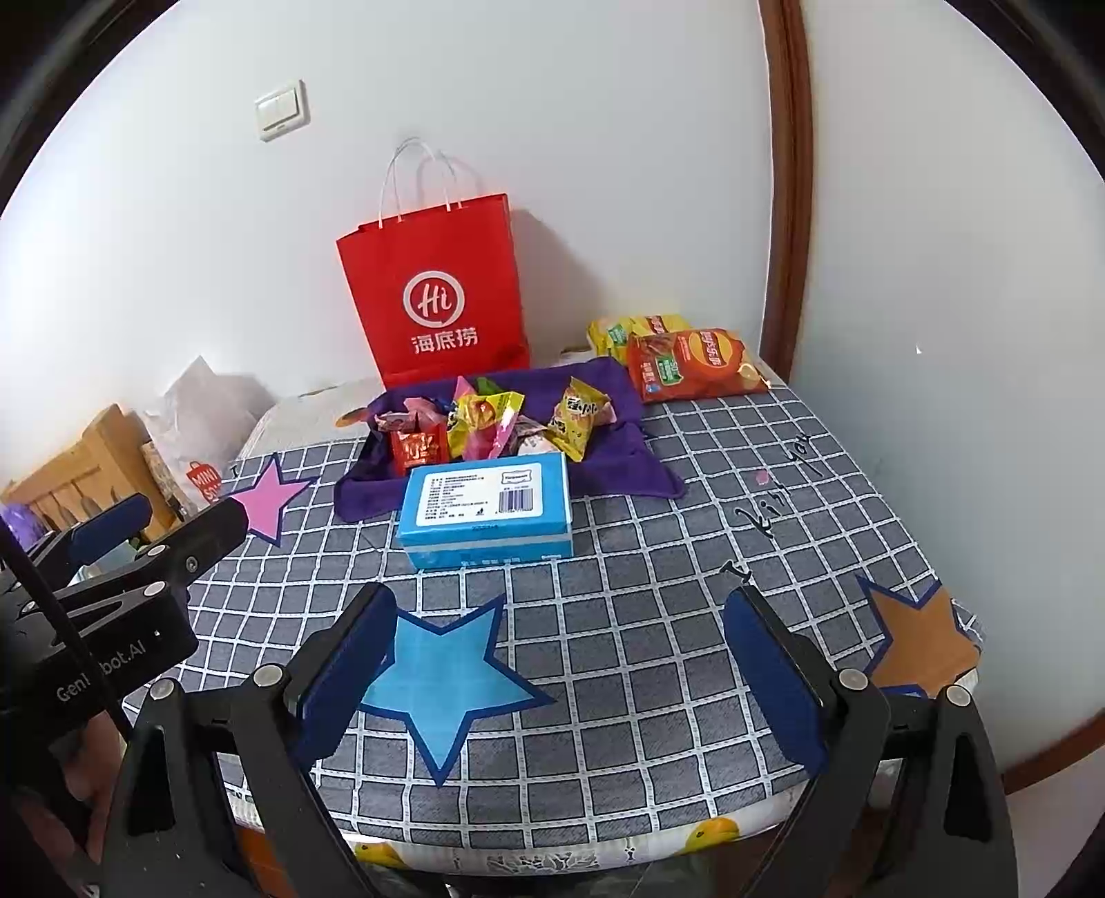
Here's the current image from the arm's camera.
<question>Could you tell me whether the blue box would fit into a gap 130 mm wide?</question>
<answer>yes</answer>
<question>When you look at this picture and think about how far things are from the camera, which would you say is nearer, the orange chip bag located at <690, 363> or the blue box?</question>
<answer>the blue box</answer>
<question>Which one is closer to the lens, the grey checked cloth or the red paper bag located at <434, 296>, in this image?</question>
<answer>the grey checked cloth</answer>
